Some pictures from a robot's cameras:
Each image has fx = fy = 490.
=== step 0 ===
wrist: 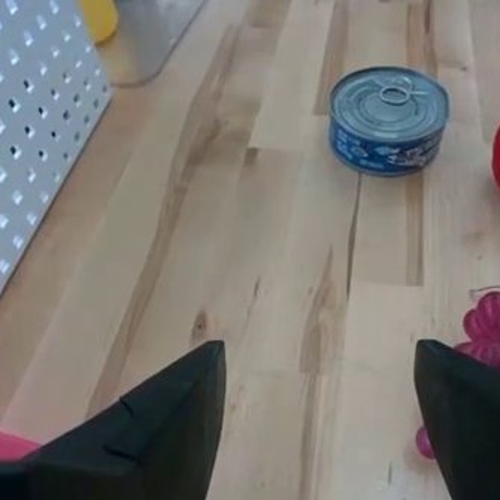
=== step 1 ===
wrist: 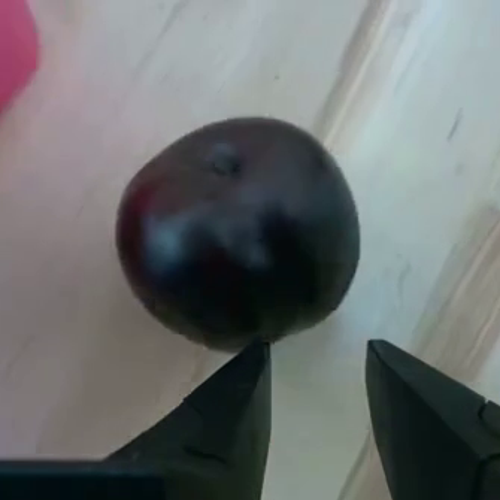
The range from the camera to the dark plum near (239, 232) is 0.097 m.
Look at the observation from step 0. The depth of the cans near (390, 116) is 0.326 m.
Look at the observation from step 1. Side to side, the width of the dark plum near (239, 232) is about 0.055 m.
